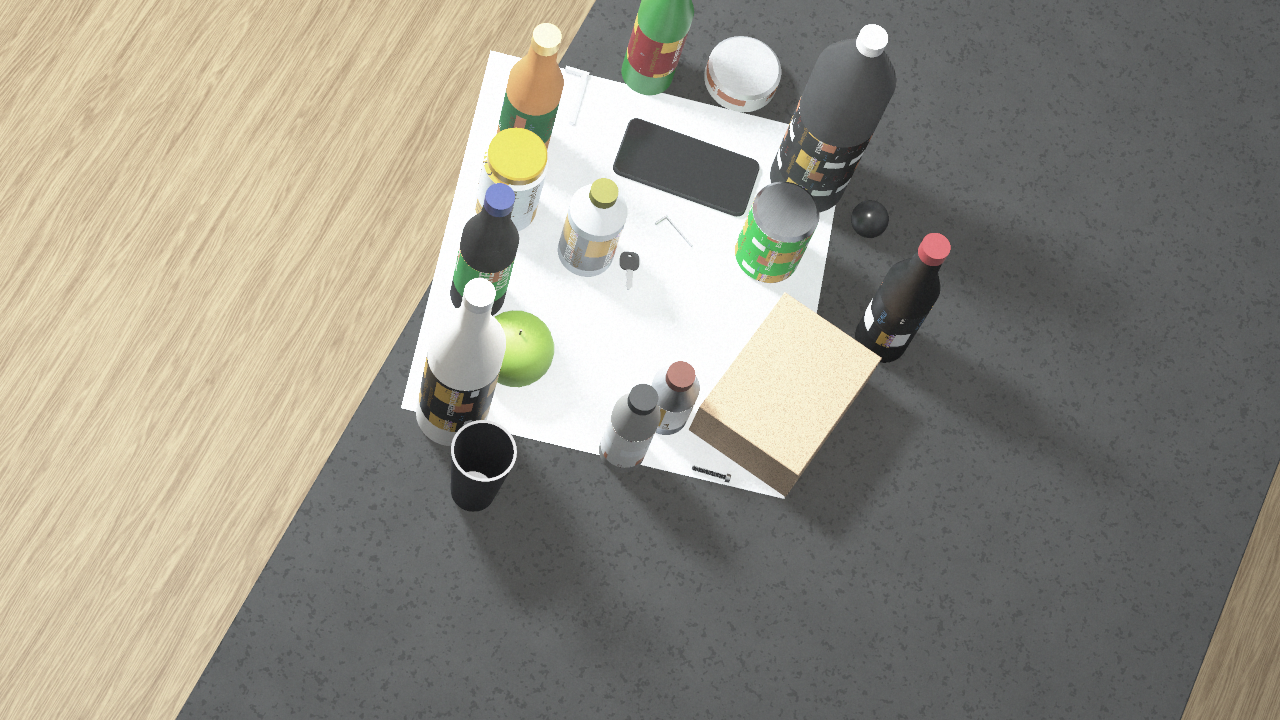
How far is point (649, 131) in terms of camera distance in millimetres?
2816

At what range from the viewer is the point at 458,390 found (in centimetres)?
249.6

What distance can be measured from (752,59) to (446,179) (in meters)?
0.981

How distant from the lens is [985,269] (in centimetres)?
282.3

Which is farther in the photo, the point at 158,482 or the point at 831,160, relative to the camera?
the point at 158,482

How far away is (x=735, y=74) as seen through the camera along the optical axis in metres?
2.833

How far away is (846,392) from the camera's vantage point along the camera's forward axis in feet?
8.717

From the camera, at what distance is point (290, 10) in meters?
3.804

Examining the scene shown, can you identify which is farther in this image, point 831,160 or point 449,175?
point 449,175

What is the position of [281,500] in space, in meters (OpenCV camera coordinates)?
(-0.502, 0.197, 3.482)

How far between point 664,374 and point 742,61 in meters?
0.437

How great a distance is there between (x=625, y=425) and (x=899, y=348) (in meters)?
0.355

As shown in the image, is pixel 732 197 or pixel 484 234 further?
pixel 732 197

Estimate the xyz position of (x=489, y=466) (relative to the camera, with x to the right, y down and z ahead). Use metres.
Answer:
(-0.157, 0.111, 2.600)

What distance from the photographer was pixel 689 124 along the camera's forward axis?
2837 mm

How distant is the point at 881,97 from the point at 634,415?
1.398 ft

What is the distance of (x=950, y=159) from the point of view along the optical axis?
287.5cm
